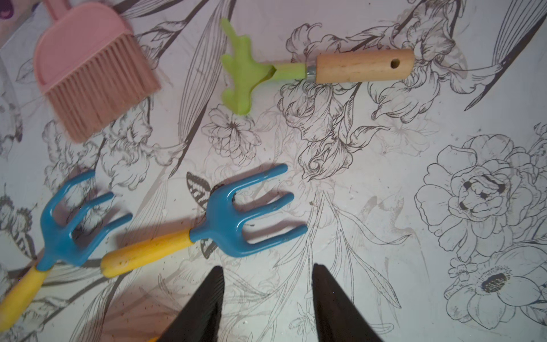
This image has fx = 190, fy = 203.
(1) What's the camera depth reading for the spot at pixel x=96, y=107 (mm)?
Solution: 210 mm
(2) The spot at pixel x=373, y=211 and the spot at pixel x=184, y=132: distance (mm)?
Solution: 212 mm
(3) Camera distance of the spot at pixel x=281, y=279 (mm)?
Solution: 208 mm
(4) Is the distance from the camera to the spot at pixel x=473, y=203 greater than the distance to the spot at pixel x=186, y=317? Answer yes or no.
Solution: yes
